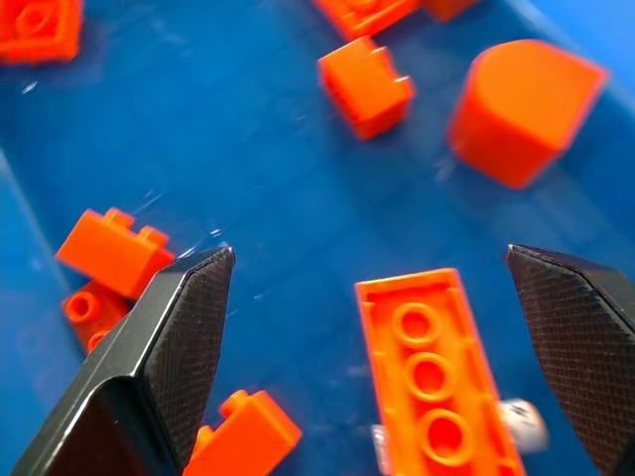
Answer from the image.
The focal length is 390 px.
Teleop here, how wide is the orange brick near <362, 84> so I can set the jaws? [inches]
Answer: 1 in
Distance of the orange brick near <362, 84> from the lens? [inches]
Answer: 6 in
